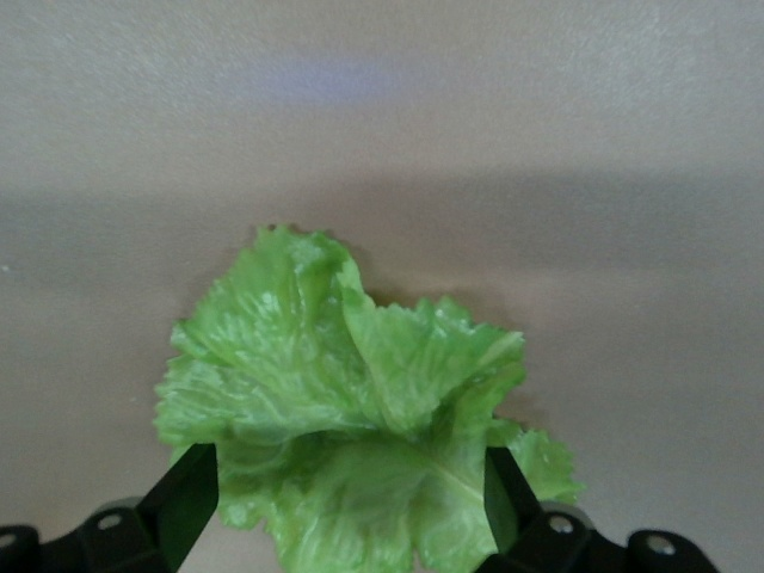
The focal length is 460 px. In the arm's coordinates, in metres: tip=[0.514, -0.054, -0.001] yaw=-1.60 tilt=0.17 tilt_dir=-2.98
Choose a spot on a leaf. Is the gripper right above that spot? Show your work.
Leaf: at (358, 405)
Going straight down, the gripper lands at: (354, 456)
Error right in the picture ≈ 0.002 m
Error up in the picture ≈ 0.023 m
Picture right, in the arm's axes = (cos(yaw), sin(yaw)) = (cos(-1.60), sin(-1.60)) = (-0.029, -1.000)
Picture up, in the arm's axes = (-sin(yaw), cos(yaw)) = (1.000, -0.029)
Move = error right · picture right + error up · picture up = 0.002 · (-0.029, -1.000) + 0.023 · (1.000, -0.029) = (0.023, -0.003) m
New position = tip + move = (0.514, -0.054) + (0.023, -0.003) = (0.537, -0.057) m
Distance to move = √(0.023² + (-0.003)²) = 0.023 m
Lined up (within 0.02 m)? 0.023 ≥ 0.02, so no
